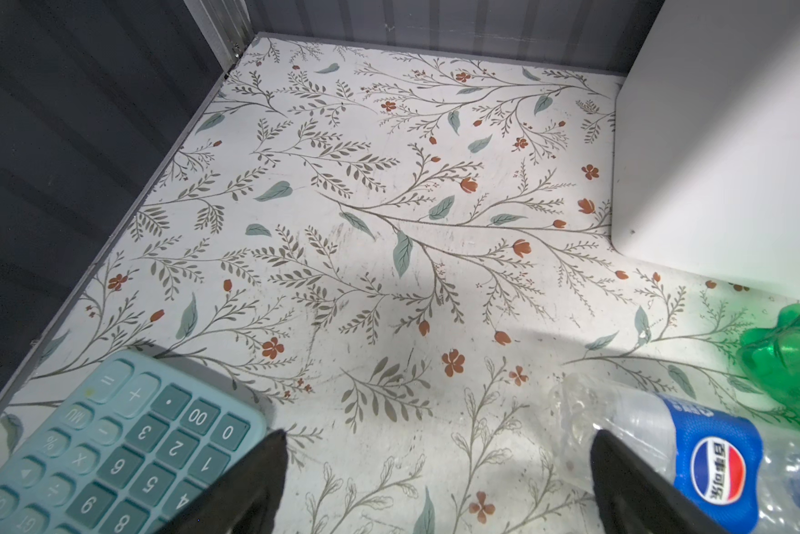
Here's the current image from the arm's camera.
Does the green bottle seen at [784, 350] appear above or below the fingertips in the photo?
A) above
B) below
A
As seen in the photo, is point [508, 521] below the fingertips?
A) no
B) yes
B
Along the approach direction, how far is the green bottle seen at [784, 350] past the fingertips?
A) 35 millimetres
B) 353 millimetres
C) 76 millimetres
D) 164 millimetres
C
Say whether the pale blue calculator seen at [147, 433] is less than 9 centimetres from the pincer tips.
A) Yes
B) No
B
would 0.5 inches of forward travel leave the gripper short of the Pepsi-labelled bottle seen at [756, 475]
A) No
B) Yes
B
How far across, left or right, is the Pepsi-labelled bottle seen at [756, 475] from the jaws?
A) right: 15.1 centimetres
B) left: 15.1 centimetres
A
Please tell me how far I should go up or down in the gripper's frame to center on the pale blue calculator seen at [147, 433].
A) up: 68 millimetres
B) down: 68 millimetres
B
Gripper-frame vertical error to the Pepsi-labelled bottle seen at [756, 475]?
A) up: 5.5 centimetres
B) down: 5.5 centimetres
B
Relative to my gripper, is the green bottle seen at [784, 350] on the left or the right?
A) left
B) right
B
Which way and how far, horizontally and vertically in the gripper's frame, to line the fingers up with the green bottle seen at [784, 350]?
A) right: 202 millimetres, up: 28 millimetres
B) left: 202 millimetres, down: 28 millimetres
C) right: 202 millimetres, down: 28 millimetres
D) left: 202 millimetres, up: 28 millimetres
C
